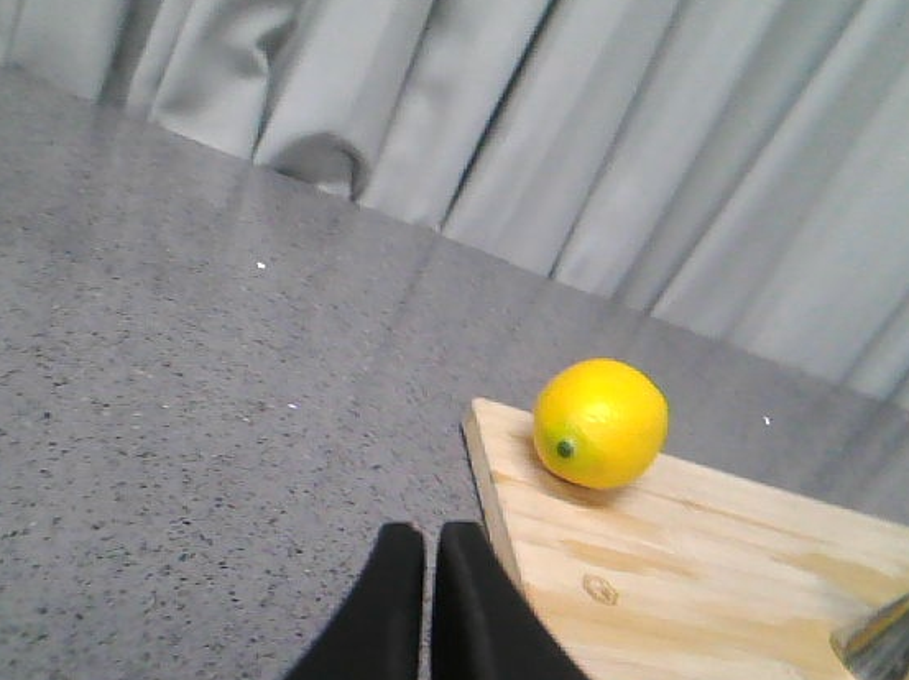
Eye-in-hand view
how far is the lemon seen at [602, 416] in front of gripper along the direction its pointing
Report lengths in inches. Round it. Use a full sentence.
The lemon seen at [602, 416] lies ahead of the gripper tips, along the gripper axis, by 10 inches.
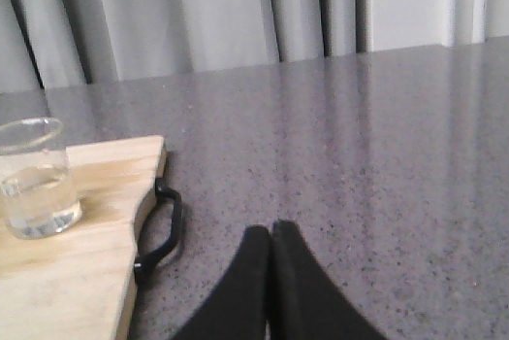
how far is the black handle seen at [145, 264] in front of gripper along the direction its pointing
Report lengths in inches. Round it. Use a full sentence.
The black handle seen at [145, 264] lies ahead of the gripper tips, along the gripper axis, by 5 inches.
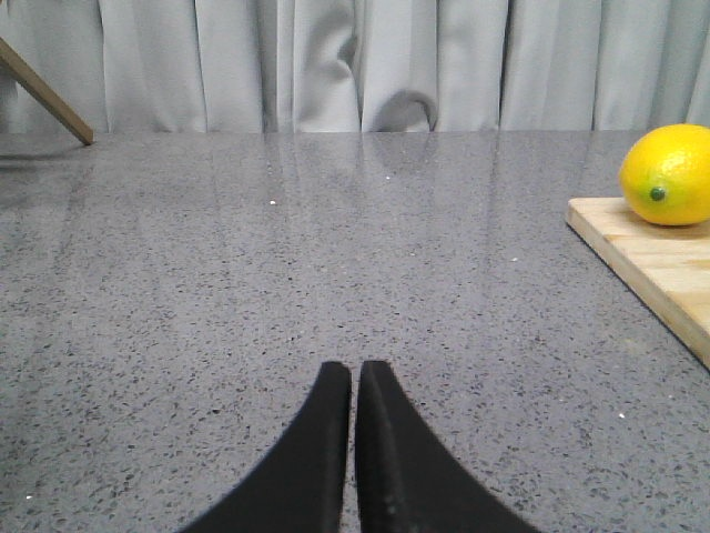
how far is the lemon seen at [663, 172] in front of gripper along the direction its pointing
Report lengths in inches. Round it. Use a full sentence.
The lemon seen at [663, 172] lies ahead of the gripper tips, along the gripper axis, by 9 inches.
